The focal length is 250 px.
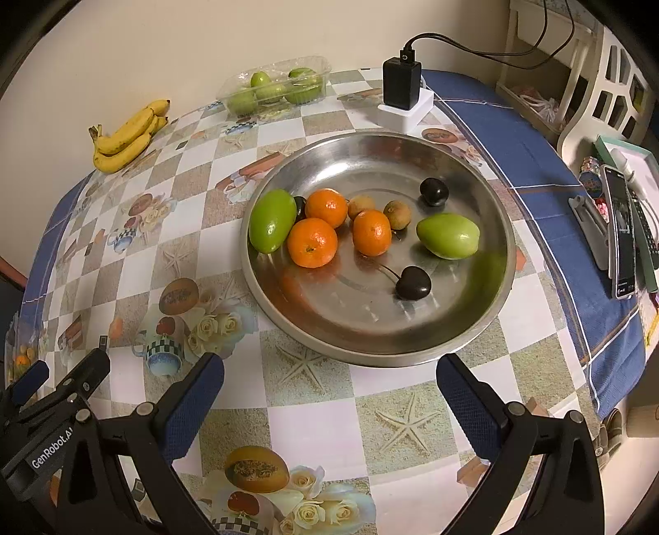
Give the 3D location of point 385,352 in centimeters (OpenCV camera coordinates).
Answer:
(3.6, 4.4, 15.3)

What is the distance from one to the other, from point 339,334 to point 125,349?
226mm

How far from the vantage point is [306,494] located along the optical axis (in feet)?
0.43

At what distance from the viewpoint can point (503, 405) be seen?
2.41 inches

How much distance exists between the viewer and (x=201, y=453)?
0.500 ft

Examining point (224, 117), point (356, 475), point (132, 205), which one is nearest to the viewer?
point (356, 475)

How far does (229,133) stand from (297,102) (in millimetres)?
116

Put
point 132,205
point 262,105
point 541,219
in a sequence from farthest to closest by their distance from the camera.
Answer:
point 262,105, point 132,205, point 541,219

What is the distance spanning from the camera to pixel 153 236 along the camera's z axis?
10.02 inches

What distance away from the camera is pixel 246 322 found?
198 millimetres

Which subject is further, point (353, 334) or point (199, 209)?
point (199, 209)

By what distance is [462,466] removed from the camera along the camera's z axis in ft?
0.42

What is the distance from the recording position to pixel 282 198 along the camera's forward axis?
0.19 meters

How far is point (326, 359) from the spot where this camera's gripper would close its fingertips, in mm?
54

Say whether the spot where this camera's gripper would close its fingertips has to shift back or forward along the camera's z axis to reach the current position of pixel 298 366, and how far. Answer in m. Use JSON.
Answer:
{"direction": "forward", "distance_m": 0.050}

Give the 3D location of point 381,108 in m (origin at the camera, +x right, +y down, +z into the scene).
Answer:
(0.068, -0.223, 0.262)

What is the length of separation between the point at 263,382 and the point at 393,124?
0.33 meters

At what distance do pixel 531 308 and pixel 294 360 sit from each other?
210mm

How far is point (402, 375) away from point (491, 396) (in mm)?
105

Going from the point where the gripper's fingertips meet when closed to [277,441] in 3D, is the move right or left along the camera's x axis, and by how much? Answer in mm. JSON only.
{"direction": "left", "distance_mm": 38}

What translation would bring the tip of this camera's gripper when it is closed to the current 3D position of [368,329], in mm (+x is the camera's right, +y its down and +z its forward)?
(29, -2, 55)

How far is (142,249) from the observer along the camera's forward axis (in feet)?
0.82

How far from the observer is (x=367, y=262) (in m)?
0.21

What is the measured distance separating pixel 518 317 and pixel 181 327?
0.30m

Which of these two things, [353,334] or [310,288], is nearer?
[353,334]

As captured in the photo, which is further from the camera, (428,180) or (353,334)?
(428,180)

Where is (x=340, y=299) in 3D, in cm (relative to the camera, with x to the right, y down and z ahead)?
(0.9, 1.3, 19.6)
